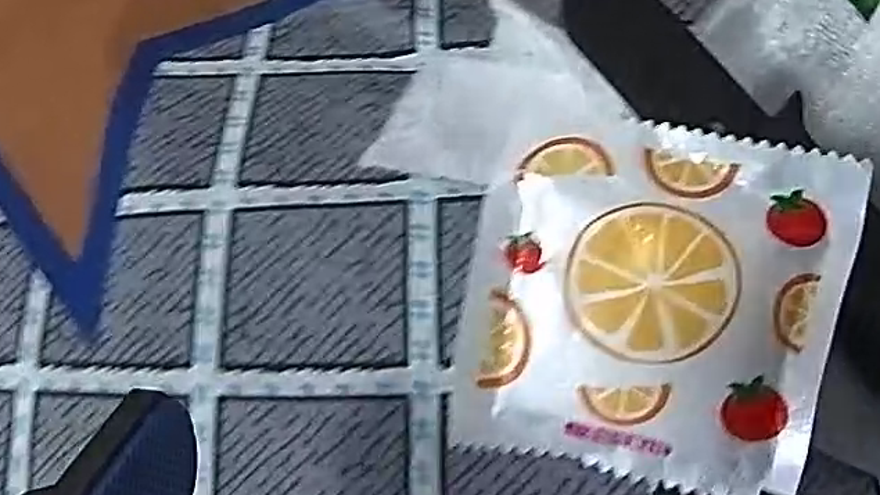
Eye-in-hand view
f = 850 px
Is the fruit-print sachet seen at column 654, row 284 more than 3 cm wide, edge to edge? Yes.
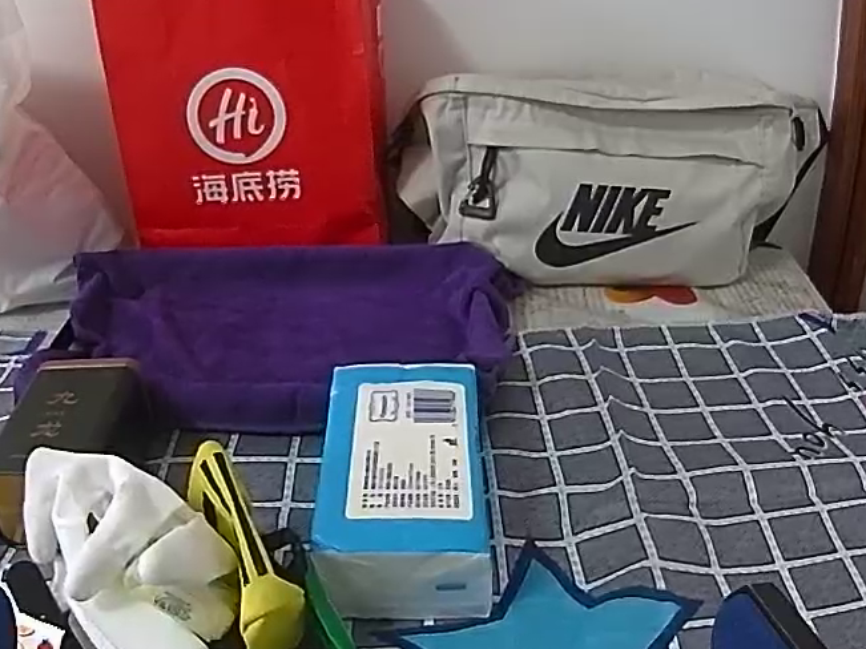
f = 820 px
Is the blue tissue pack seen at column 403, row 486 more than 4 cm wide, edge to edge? Yes.
